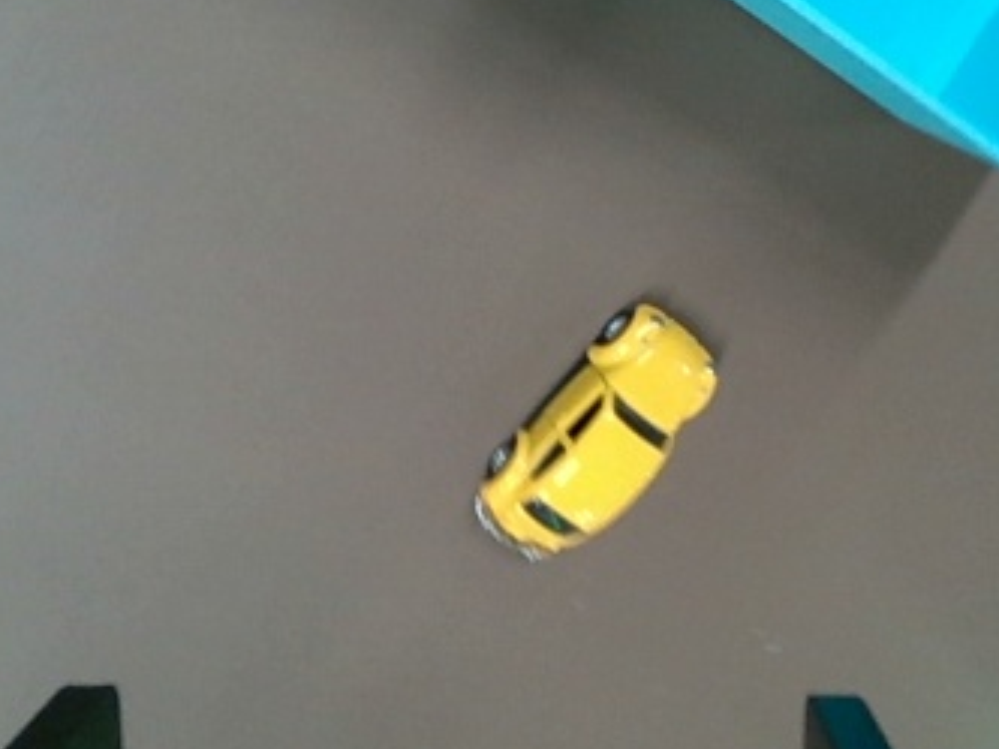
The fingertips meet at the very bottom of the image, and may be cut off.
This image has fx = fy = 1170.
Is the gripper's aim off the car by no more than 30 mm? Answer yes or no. no
